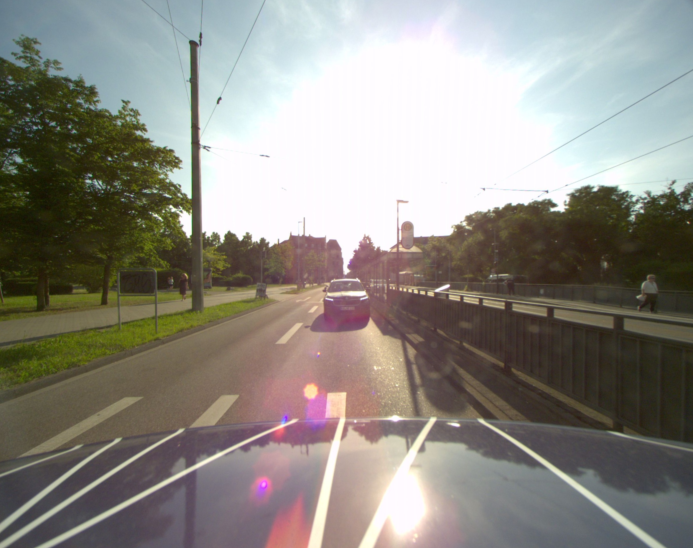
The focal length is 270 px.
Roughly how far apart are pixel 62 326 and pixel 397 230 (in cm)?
1196

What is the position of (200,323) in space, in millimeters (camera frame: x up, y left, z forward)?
(-1786, 5235, 9479)

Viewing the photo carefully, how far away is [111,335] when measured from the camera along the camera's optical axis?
278 inches

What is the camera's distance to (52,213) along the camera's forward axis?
1041 cm

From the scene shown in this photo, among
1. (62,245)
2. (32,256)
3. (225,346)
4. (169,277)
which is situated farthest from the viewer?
(169,277)

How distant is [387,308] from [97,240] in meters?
13.1

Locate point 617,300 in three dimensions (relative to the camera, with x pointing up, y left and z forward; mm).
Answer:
(-1386, -13862, 13864)

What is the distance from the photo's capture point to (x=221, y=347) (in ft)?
22.3

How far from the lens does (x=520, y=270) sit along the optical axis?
3402cm

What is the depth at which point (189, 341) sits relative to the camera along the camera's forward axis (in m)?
7.53

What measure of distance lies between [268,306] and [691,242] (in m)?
40.1

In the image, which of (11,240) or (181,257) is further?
(181,257)

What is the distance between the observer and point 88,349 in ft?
18.9

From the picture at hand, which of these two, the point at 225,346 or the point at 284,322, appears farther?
the point at 284,322

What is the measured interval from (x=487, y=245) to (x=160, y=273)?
46.4 metres

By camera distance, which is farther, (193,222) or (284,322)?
(193,222)

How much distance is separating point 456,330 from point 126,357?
6.84 metres

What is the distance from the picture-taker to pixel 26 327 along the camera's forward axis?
798 cm

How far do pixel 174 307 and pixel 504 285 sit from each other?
24770 mm

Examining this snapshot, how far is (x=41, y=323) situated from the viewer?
8650 millimetres

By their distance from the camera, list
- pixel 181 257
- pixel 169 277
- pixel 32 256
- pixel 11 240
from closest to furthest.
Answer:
pixel 11 240
pixel 32 256
pixel 169 277
pixel 181 257

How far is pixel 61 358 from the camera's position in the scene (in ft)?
16.9

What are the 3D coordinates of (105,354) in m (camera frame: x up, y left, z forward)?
(-1.74, 5.19, 5.65)
